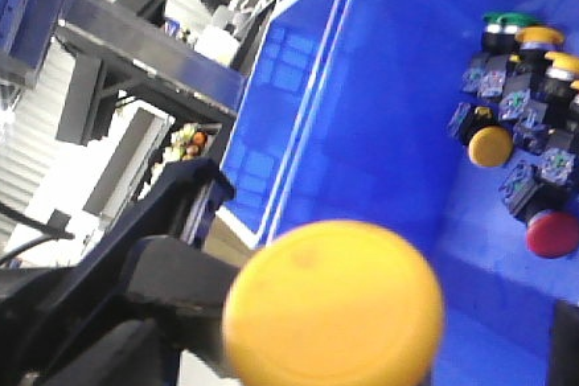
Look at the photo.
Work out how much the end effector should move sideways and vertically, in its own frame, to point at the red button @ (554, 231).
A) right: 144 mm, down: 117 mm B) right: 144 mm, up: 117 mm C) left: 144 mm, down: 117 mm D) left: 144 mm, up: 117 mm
A
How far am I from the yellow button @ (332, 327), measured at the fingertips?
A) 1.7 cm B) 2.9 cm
A
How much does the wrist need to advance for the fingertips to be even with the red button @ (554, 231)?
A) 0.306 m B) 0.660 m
A
